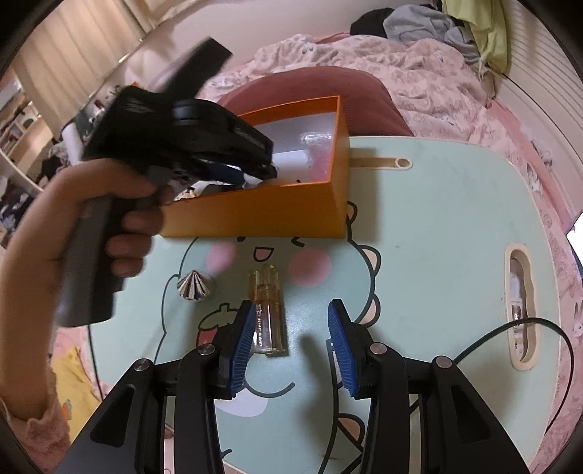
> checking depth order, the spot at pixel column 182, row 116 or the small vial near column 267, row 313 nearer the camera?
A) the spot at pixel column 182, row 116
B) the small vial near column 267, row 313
A
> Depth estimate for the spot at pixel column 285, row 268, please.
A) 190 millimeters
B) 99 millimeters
A
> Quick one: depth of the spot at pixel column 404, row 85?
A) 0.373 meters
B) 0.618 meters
A
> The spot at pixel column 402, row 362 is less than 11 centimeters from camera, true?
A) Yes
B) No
A
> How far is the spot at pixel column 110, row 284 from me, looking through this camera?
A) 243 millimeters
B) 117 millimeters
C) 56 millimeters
B
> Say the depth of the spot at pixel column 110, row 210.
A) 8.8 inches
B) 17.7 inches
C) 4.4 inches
C
